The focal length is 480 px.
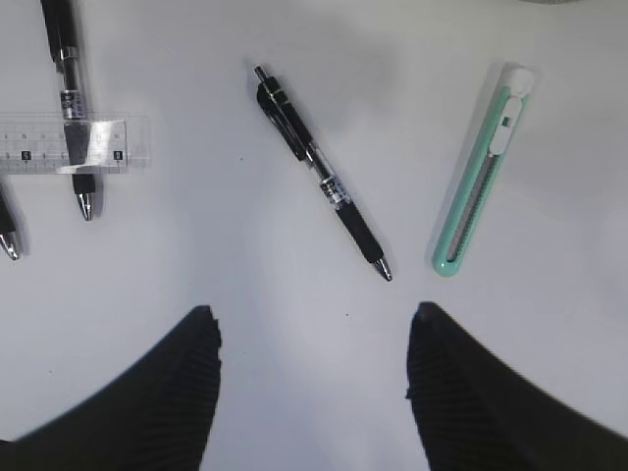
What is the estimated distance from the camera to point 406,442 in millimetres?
311

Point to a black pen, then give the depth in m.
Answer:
(319, 172), 0.280 m

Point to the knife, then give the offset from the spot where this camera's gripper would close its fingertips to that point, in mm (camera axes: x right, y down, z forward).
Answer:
(481, 187), offset (99, -43, 164)

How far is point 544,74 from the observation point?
285mm

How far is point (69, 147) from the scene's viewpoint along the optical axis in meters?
0.27

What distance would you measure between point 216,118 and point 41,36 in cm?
10.6

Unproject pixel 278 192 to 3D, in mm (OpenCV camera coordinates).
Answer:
(-23, -15, 289)

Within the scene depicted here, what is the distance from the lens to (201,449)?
101 millimetres

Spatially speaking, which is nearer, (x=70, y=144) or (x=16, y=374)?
(x=70, y=144)

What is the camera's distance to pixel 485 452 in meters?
0.07

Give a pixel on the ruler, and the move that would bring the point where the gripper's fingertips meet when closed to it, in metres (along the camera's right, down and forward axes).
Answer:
(39,146), offset (-0.153, -0.065, 0.150)

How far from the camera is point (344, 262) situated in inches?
11.62

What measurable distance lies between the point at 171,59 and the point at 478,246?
21.3cm

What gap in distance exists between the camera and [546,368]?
30.8 centimetres

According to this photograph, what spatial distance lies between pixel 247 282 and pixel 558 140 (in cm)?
20.6

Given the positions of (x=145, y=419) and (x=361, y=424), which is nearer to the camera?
(x=145, y=419)

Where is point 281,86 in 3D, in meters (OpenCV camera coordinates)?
(-0.020, -0.076, 0.281)

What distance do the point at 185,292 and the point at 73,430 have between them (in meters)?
0.23

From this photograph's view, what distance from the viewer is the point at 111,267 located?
0.29 metres
